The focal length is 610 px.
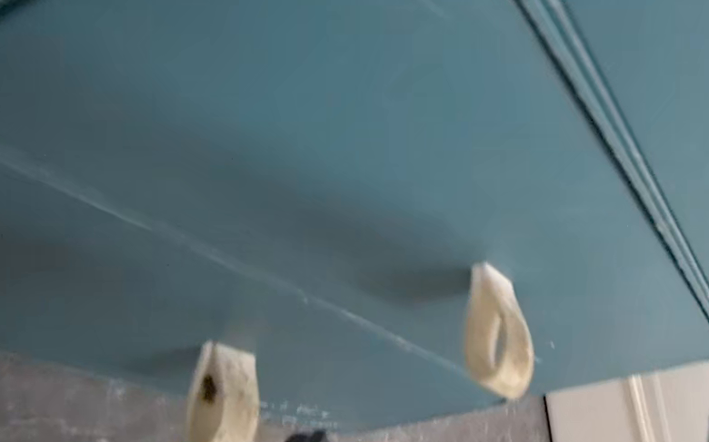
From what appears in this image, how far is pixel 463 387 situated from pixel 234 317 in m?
0.08

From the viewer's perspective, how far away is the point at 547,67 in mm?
69

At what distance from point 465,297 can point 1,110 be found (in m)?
0.09

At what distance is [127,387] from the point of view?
193 mm

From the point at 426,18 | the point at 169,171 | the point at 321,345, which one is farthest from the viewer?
the point at 321,345

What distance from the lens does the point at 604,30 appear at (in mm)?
63

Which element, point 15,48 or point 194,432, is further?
point 194,432

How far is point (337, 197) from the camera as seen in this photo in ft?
0.33

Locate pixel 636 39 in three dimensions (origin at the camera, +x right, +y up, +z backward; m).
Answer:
(0.033, 0.020, -0.064)

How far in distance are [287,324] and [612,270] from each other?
0.07 meters

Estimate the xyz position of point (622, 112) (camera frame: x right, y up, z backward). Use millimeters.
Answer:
(36, 13, -76)

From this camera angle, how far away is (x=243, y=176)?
9.4 cm

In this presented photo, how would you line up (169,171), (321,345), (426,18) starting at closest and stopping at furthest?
(426,18)
(169,171)
(321,345)

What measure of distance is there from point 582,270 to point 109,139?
0.09 m

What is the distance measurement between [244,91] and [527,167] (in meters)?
0.04

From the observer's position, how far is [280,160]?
0.294ft

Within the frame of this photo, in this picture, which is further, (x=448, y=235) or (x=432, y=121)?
(x=448, y=235)

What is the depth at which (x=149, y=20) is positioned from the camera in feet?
0.22

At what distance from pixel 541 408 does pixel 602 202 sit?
36.8cm

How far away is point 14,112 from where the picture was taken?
8.4 centimetres

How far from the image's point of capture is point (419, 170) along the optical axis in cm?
9.1

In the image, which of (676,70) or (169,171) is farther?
(169,171)

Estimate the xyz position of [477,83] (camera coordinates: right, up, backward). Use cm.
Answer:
(1.5, 1.6, -7.2)
